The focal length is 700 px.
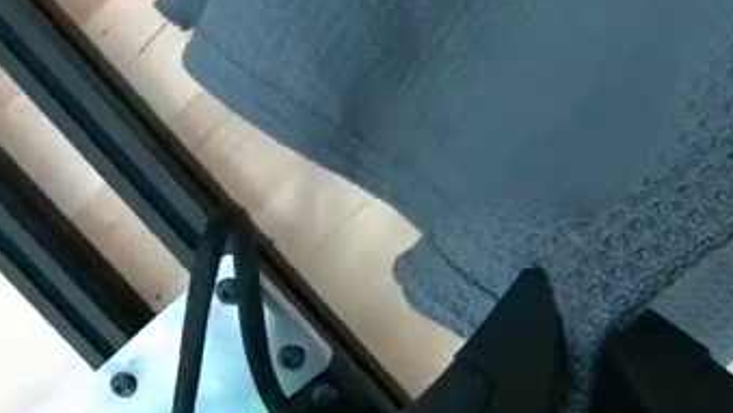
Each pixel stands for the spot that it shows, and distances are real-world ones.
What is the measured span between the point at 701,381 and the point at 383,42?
17.3cm

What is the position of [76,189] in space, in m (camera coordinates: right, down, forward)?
(-0.105, -0.007, 0.278)

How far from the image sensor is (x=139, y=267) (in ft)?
0.914

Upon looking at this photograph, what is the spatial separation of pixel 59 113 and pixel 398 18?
125mm

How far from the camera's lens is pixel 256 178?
265mm

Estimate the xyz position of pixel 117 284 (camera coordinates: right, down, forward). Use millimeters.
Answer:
(-91, 29, 280)

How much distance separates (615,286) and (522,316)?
1.3 cm

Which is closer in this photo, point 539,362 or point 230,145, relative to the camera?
point 539,362

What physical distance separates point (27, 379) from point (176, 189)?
4.27 inches

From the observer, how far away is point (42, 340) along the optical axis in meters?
0.292

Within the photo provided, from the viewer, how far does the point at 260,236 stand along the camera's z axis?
0.871 ft

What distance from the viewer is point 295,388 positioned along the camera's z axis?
25.2cm

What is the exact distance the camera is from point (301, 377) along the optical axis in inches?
9.88

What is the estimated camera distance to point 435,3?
21.4 cm

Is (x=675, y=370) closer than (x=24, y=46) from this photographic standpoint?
Yes

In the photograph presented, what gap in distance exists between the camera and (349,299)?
264 mm

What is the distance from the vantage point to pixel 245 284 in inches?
9.83

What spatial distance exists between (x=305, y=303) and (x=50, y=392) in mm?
112

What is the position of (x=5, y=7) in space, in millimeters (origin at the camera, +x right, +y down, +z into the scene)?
(-119, -67, 251)

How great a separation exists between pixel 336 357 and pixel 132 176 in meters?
0.095

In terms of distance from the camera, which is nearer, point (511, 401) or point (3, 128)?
point (511, 401)
